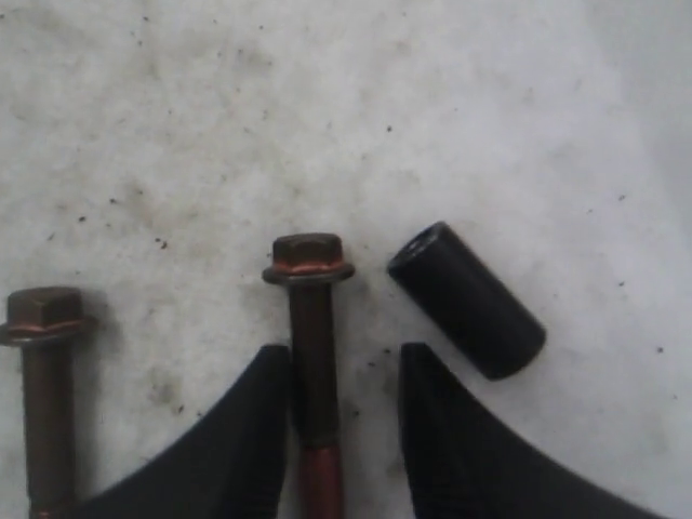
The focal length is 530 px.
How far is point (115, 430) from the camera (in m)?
0.124
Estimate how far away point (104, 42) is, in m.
0.125
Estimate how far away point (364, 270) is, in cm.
12.6
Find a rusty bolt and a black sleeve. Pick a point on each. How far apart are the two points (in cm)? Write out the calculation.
Rusty bolt: pixel (307, 261), depth ≈ 11.0 cm
Black sleeve: pixel (467, 298), depth ≈ 11.1 cm
Offset in the image plane ≈ 3.4 cm
Depth offset = 11.1 - 11.0 = 0.1 cm
Straight-line distance = √(offset in the image plane² + depth offset²) = √(3.4² + 0.1²) = 3.4 cm
